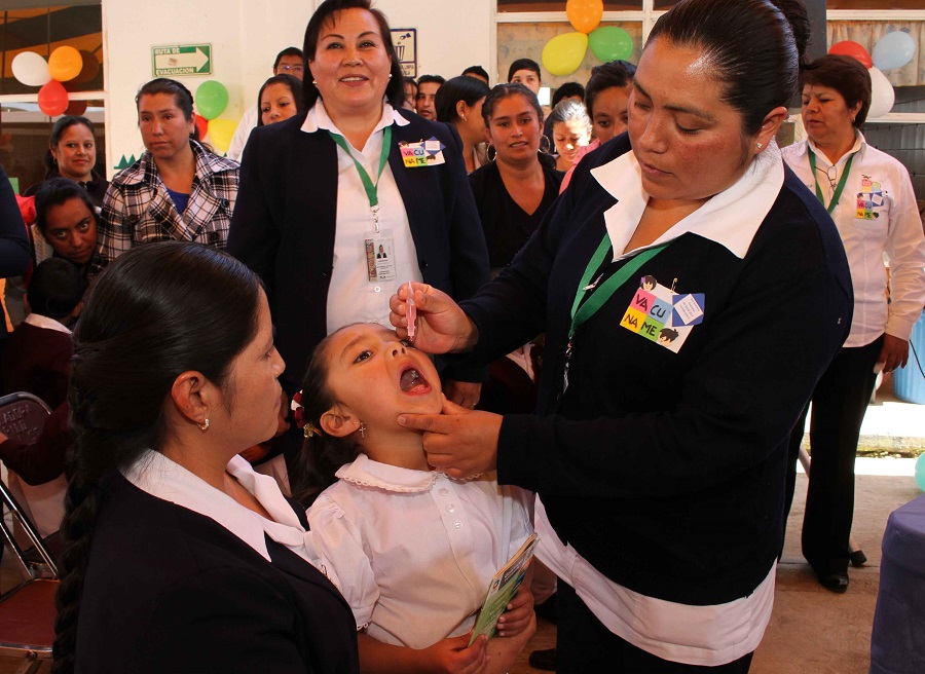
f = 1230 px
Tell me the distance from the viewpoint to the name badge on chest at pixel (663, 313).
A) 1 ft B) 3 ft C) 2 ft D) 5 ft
D

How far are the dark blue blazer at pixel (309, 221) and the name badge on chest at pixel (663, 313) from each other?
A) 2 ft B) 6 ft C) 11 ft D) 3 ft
D

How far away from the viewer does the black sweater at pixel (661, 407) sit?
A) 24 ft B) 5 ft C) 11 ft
B

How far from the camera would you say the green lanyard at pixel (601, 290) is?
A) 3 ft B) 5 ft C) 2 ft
B

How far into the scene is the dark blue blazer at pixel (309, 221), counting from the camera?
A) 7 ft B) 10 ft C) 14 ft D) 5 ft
A

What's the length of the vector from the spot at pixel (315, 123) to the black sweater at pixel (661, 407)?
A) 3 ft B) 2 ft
A

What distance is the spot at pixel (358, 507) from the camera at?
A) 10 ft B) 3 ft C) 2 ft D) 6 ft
D

